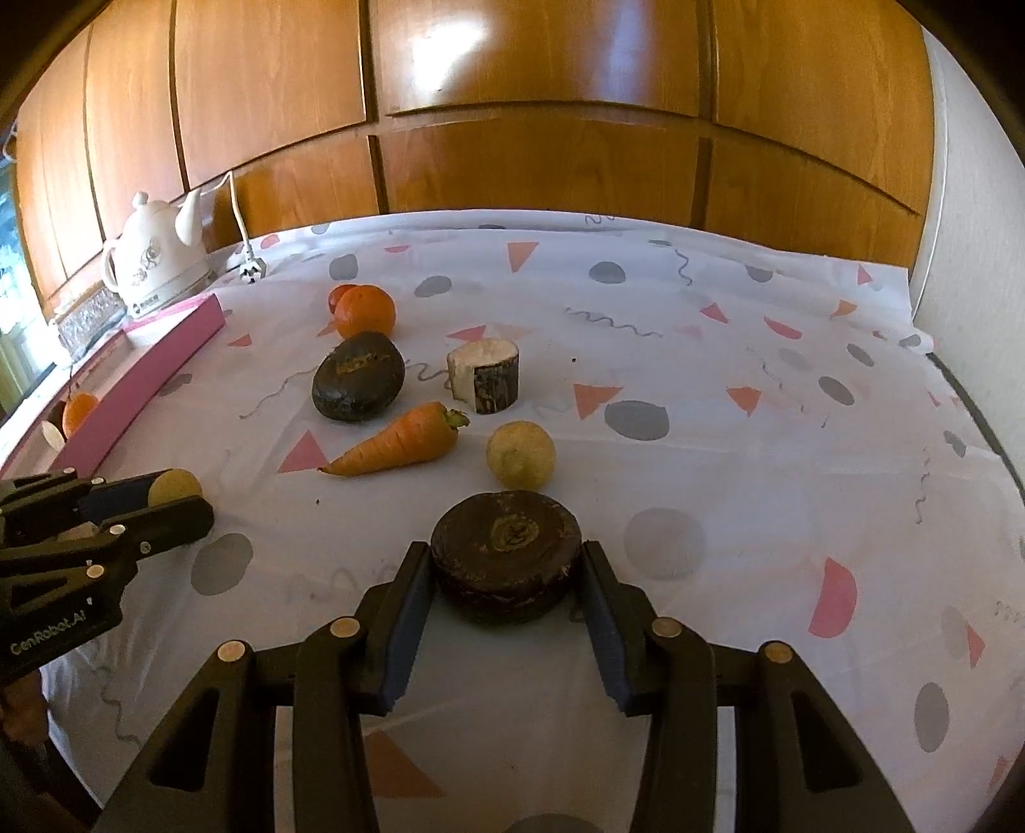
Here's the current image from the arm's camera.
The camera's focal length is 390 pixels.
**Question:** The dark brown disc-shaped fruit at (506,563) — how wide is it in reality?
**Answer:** ~3.9 cm

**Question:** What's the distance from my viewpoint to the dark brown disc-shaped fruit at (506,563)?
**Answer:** ~9.9 cm

